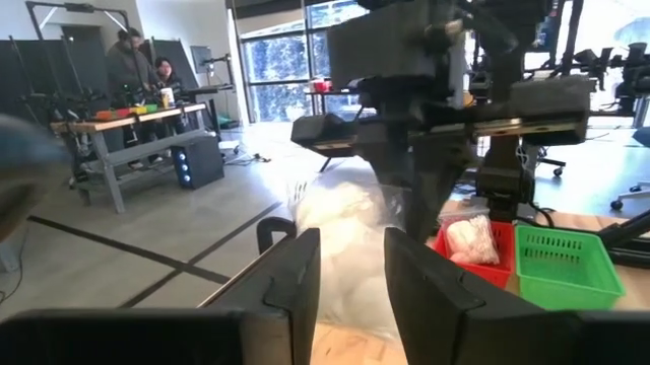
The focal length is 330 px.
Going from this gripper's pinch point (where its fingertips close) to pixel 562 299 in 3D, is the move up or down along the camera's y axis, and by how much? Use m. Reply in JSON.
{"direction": "down", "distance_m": 0.129}

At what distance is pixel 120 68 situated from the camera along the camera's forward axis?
3.516 metres

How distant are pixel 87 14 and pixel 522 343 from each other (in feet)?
15.738

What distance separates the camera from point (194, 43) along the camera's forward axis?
4.915m

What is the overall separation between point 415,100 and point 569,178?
3.441 metres

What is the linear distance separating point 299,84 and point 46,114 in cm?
327.0

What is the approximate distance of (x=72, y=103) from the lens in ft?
10.410

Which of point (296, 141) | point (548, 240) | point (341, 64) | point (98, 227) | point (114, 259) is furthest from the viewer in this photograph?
point (98, 227)

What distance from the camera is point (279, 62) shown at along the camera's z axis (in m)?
5.329

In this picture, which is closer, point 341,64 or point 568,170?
point 341,64

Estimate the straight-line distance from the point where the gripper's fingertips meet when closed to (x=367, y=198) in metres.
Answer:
0.085

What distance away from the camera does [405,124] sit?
0.663 ft

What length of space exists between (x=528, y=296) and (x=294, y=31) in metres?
5.371

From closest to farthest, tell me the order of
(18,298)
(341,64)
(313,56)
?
(341,64) → (18,298) → (313,56)

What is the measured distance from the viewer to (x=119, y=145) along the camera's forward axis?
3.310 m

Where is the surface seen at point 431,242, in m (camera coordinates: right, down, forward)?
(0.202, 0.111, 0.637)

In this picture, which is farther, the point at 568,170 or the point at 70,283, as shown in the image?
the point at 568,170

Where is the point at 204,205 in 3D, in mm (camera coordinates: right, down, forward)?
(-1204, 194, 3232)

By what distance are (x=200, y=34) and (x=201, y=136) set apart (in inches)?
86.57

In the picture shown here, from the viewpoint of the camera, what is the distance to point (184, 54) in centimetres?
424.2

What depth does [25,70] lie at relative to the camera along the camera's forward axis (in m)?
3.237

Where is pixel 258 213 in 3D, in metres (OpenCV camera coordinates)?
(-0.614, 0.250, 2.948)

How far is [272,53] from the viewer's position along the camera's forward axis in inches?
209.44

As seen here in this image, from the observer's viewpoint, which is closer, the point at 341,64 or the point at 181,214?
the point at 341,64

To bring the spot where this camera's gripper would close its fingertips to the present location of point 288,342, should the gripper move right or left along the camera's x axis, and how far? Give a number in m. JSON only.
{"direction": "left", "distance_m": 0.017}

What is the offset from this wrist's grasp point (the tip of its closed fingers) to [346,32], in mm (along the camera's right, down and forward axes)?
(0, -98, 59)

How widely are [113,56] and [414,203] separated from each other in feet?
13.921
